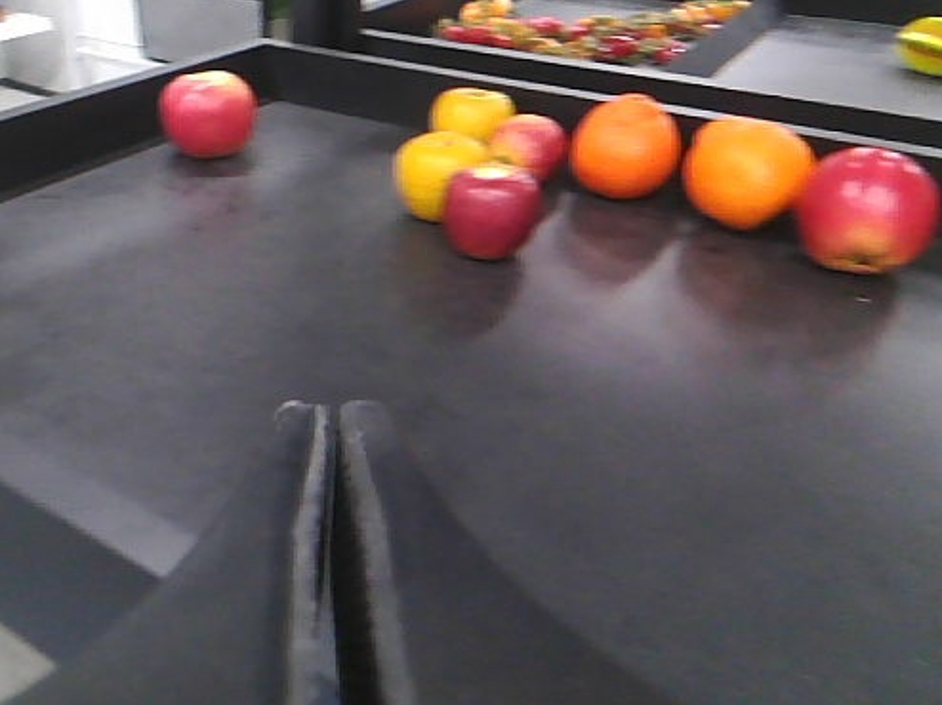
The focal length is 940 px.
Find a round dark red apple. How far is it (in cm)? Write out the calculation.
Location: (494, 201)
Edges: (491, 164), (491, 260)
Span in the image = 260 - 164 = 96 px
Physical span ≈ 7.9 cm
Distance = focal length · physical span / span in the image = 940 · 7.9 / 96 = 77.4 cm
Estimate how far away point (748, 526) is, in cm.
49.5
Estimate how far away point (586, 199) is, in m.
0.90
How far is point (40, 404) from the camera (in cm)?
59.0
